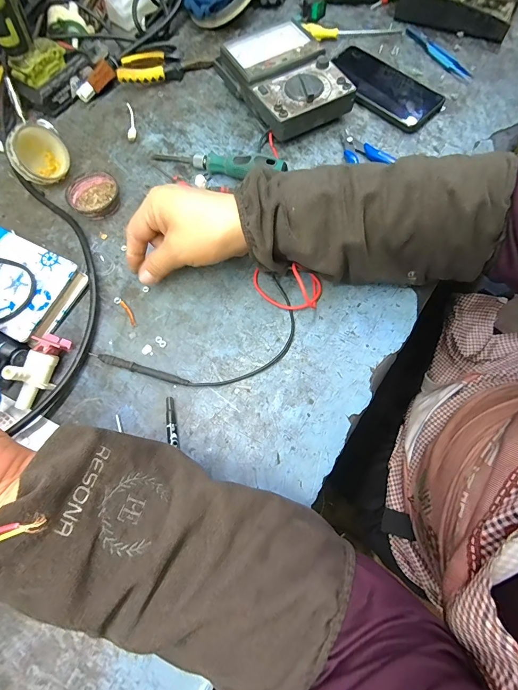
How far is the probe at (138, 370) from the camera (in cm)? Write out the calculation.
Opposite edges: (96, 355), (190, 384)
Real size across the view ≈ 10.0 cm
Apparent size = sqrt((190 - 96)^2 + (384 - 355)^2) = 98 px
Focal length ≈ 330 px
Depth = focal length * real size / apparent size = 330 * 10.0 / 98 = 33.7 cm
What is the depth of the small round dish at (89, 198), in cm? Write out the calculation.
Opposite edges: (65, 195), (119, 195)
Real size across the view ≈ 6.6 cm
Apparent size = 119 - 65 = 54 px
Depth = focal length * real size / apparent size = 330 * 6.6 / 54 = 40.3 cm
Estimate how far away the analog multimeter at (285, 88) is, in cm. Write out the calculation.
Opposite edges: (245, 36), (321, 126)
Real size across the view ≈ 15.6 cm
Apparent size = sqrt((321 - 245)^2 + (126 - 36)^2) = 118 px
Depth = focal length * real size / apparent size = 330 * 15.6 / 118 = 43.6 cm
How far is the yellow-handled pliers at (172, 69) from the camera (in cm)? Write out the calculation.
Opposite edges: (115, 70), (214, 60)
Real size across the view ≈ 14.4 cm
Apparent size = sqrt((214 - 115)^2 + (70 - 60)^2) = 100 px
Depth = focal length * real size / apparent size = 330 * 14.4 / 100 = 47.5 cm
